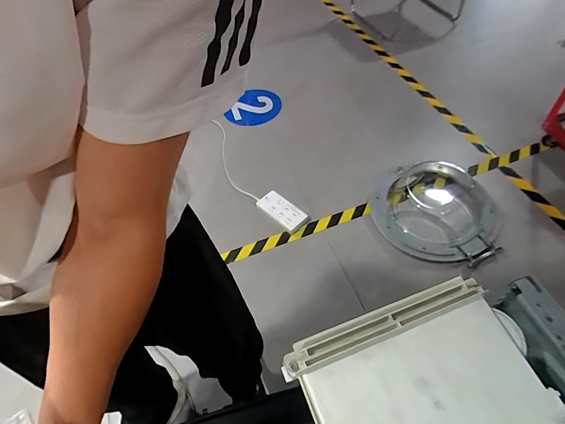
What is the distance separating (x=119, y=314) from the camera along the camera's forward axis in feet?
0.929

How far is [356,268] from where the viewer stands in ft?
3.811

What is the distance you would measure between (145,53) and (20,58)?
51 millimetres

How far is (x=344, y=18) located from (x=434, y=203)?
144.0 cm

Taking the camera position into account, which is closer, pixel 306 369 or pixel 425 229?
pixel 306 369

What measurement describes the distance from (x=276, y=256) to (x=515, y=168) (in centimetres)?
89.2

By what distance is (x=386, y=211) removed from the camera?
127.7cm

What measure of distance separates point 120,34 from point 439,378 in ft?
0.939

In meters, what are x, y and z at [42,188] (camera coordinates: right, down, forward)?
(-0.170, -0.016, 0.255)

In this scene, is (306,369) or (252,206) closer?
(306,369)

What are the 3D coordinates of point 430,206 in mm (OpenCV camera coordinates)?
(465, -17, 1135)

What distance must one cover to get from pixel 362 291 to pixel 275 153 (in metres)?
0.788

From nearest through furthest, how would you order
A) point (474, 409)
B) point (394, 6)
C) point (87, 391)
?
point (474, 409) < point (87, 391) < point (394, 6)

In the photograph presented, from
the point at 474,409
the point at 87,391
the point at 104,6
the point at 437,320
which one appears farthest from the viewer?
the point at 87,391

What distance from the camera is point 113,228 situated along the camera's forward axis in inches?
10.11

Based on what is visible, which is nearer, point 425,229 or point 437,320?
point 437,320

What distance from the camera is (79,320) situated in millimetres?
282

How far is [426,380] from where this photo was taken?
0.255 meters

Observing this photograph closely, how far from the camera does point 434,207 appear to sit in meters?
1.154

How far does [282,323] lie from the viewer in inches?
44.63

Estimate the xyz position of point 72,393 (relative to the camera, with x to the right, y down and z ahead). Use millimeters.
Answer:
(-176, 152, 301)

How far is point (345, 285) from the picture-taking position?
44.88 inches

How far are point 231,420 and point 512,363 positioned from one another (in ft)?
0.888
